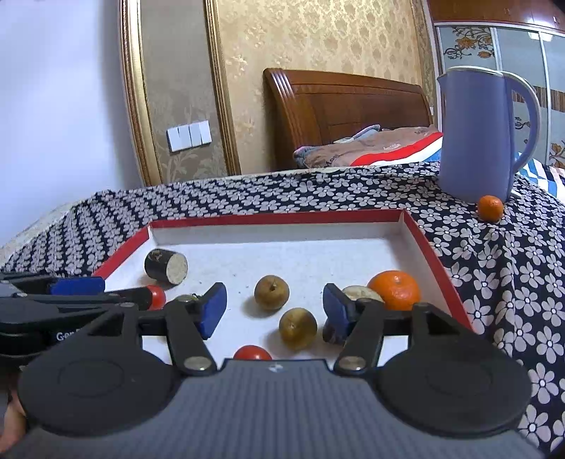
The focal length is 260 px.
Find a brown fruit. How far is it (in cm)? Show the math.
Position in the image: (297, 328)
Opposite edges: (279, 334), (317, 324)
Span in pixels = sqrt((317 - 279)^2 + (334 - 324)^2) = 39 px
Physical span ≈ 2.6 cm
Distance from the camera = focal length * physical span / span in pixels = 260 * 2.6 / 39 = 17.3 cm
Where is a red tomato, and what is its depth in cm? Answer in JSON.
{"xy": [251, 353], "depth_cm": 14.4}
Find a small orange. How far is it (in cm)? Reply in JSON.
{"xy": [490, 208], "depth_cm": 27.9}
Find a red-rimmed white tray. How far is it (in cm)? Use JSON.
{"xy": [418, 235], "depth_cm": 22.9}
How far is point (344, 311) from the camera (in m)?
0.094
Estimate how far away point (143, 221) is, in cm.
43.3
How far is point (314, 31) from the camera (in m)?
1.215
